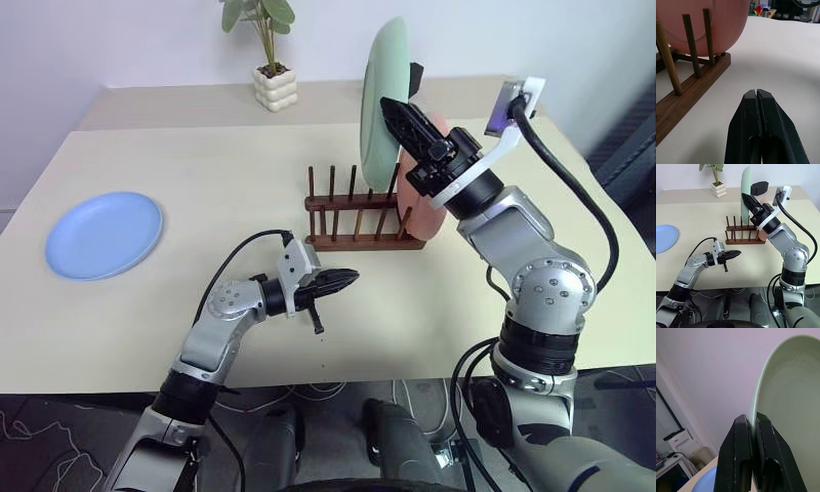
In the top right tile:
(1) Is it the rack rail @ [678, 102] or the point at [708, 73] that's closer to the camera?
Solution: It's the rack rail @ [678, 102].
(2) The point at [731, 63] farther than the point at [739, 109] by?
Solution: Around 179 mm deeper.
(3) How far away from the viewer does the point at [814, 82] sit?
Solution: 214 mm or so.
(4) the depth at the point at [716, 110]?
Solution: The depth is 161 mm.
